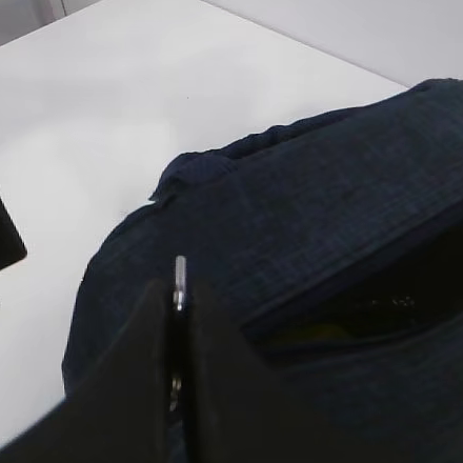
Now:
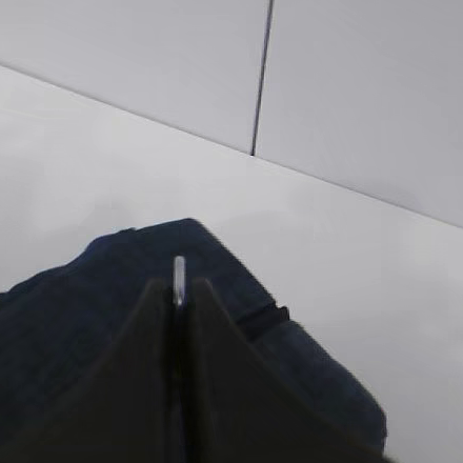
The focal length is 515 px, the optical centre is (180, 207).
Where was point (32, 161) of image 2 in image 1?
[268, 101]
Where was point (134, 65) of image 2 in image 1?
[385, 23]
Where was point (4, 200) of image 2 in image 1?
[242, 129]
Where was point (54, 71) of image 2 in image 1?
[297, 27]
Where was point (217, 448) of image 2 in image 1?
on the gripper
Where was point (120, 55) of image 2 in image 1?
[373, 12]
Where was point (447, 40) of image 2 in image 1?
out of view
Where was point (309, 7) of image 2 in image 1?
out of view
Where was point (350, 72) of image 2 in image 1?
out of view
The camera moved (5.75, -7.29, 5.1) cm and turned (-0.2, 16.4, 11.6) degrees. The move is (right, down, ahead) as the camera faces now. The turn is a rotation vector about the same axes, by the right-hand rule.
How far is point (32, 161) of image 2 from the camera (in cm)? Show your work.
Same point in image 1: (268, 101)
Lens distortion: small
Corrected for the turn = (268, 101) rotated by (0.2, -16.4, -11.6) degrees = (97, 99)
Parallax in x = 97 - 32 = 65 px
Pixels from centre = 97 - 180 = -83 px
Depth = (focal length * move right - pixels from centre * move ahead) / parallax = (515 * 5.75 - (-83) * 5.1) / 65 = (2961.25 - (-423.3)) / 65 = 3384.55 / 65 = 52.1 cm
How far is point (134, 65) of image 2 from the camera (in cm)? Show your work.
Same point in image 1: (385, 23)
Lens distortion: small
Corrected for the turn = (385, 23) rotated by (0.2, -16.4, -11.6) degrees = (191, 11)
Parallax in x = 191 - 134 = 57 px
Pixels from centre = 191 - 180 = 11 px
Depth = (focal length * move right - pixels from centre * move ahead) / parallax = (515 * 5.75 - 11 * 5.1) / 57 = (2961.25 - 56.1) / 57 = 2905.15 / 57 = 51.0 cm
